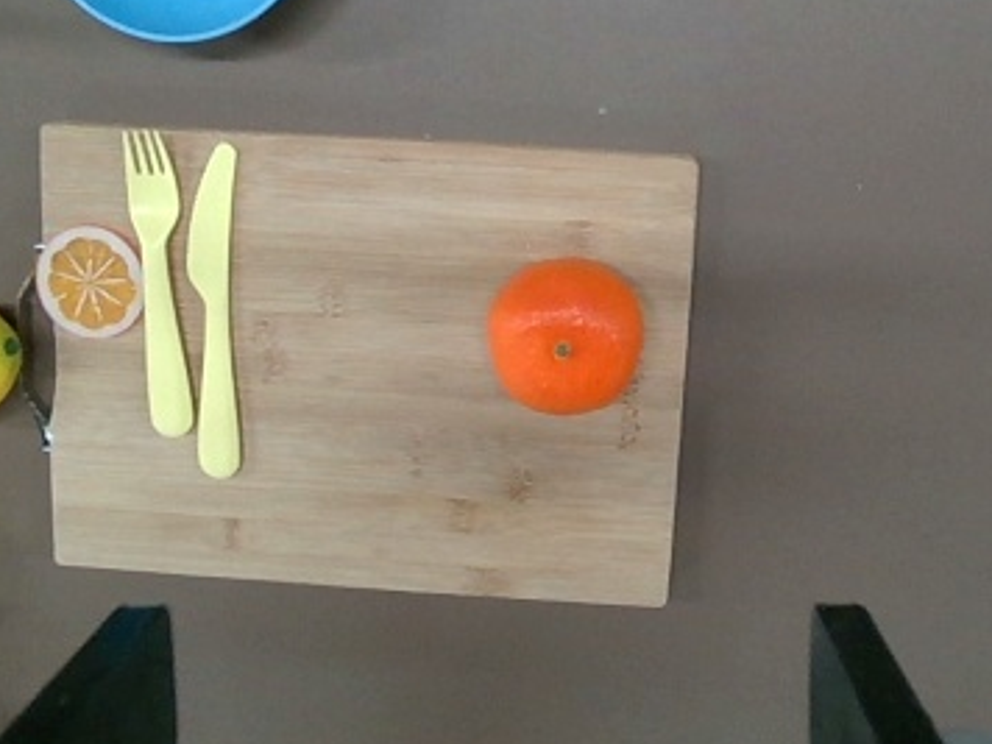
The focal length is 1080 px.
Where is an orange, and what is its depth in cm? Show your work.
Location: (564, 321)
Edge pixels: (565, 257), (565, 413)
Size in the image = 413 - 257 = 156 px
True size ≈ 7.2 cm
Depth = focal length * true size / size in the image = 1080 * 7.2 / 156 = 49.8 cm
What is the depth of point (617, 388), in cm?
49.9
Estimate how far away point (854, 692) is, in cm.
12.4
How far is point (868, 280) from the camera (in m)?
0.547
